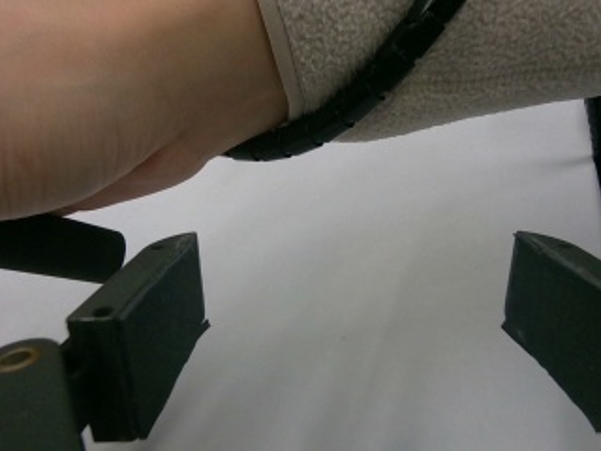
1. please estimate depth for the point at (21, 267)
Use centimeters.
About 15 centimeters.
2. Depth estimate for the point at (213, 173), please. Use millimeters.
About 419 millimeters.
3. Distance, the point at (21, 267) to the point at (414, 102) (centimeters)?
About 16 centimeters.
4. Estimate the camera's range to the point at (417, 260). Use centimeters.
About 29 centimeters.
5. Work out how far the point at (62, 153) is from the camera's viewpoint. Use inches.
About 4 inches.
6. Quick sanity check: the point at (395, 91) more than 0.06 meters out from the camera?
Yes.
